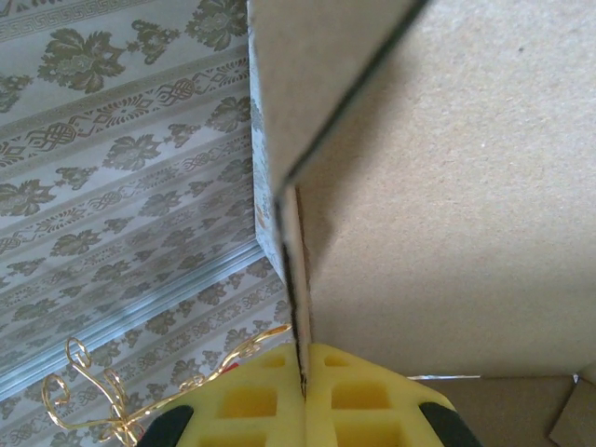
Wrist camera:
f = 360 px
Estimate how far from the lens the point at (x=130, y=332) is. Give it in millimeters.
847 mm
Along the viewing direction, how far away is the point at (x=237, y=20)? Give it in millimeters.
373 mm
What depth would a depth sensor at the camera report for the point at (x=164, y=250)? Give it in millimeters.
716 mm
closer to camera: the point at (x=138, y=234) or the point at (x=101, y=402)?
The point at (x=138, y=234)
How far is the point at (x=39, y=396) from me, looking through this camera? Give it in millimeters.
776 mm
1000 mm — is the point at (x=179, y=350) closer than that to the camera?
Yes
